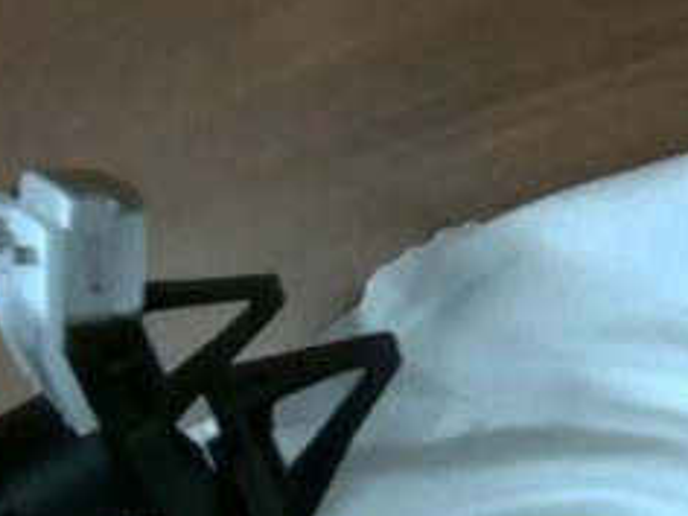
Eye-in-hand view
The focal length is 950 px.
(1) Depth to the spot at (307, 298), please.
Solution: 0.440 metres
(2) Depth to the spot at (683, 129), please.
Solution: 0.356 metres
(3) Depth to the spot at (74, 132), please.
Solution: 0.561 metres
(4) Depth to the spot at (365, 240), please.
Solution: 0.430 metres
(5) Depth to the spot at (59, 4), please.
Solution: 0.596 metres
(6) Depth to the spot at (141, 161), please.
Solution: 0.525 metres
